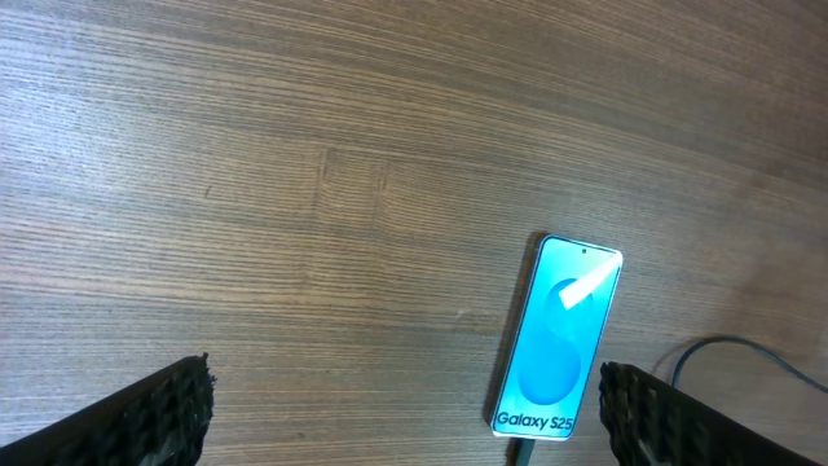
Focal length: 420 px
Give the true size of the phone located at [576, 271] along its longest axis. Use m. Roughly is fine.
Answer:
0.15 m
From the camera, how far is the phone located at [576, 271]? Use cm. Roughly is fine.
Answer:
30 cm
